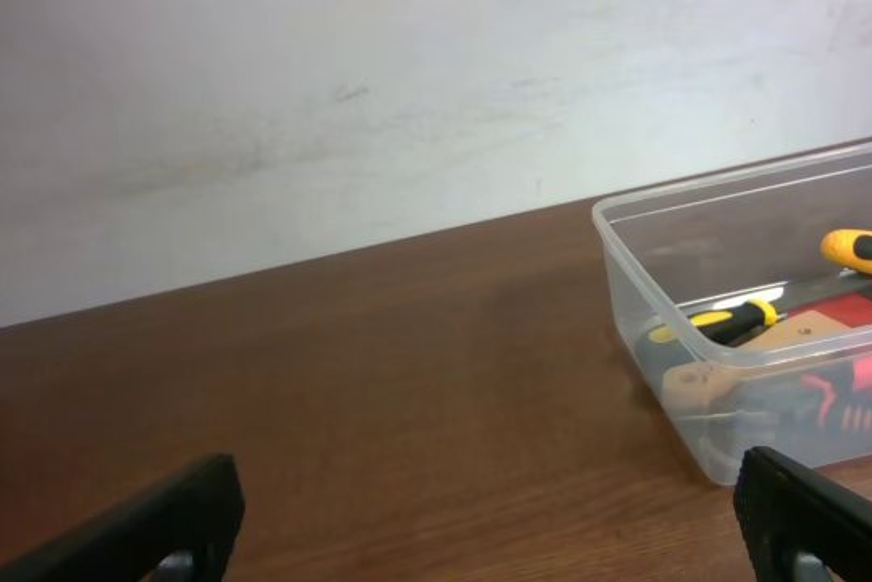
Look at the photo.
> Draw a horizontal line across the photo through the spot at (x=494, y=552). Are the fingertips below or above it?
above
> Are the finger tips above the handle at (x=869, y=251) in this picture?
nope
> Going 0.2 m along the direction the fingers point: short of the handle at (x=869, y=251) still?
yep
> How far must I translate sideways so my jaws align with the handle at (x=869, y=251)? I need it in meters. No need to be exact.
right 0.27 m
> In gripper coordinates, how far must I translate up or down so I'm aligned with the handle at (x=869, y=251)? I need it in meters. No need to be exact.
down 0.07 m
